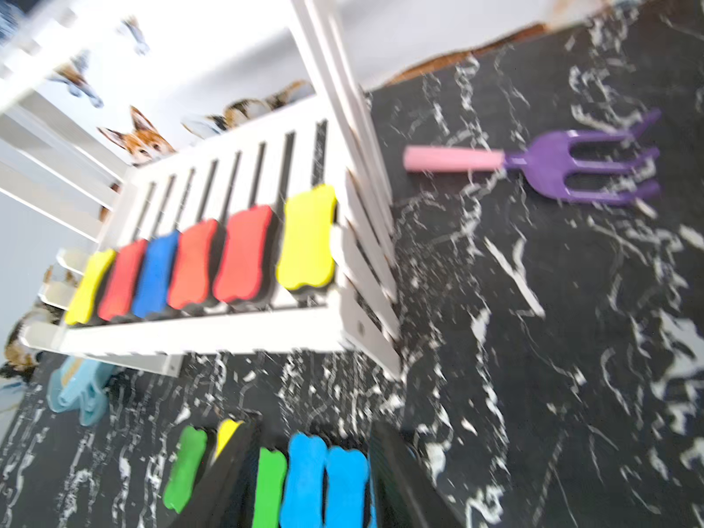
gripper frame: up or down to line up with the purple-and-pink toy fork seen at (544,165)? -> Up.
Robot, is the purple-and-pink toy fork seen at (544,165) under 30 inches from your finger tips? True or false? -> True.
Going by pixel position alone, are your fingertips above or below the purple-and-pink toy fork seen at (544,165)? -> Below.
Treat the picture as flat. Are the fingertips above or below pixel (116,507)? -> Above.
